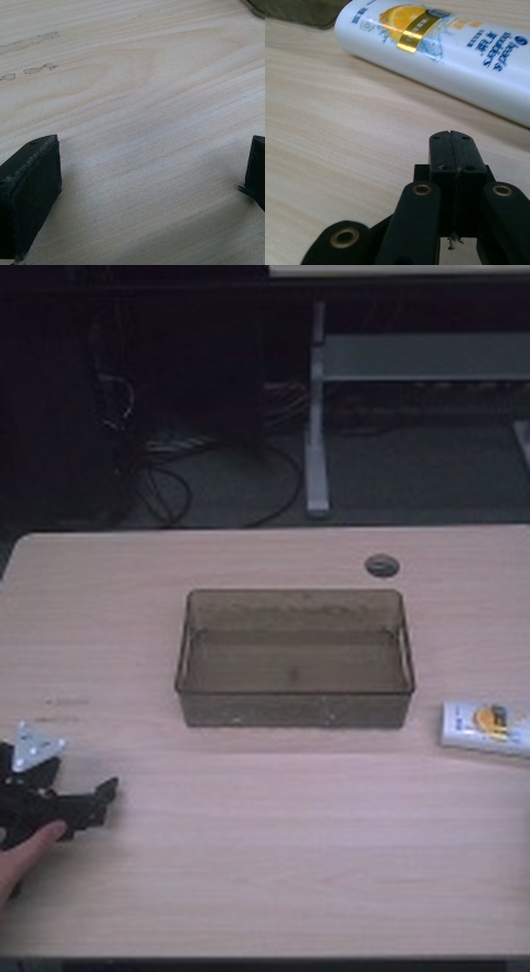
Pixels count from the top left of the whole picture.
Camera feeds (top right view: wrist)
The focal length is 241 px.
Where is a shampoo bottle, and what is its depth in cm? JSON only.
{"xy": [456, 59], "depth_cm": 13.7}
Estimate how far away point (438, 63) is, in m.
0.142
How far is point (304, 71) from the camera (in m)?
0.189
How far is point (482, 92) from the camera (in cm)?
13.5
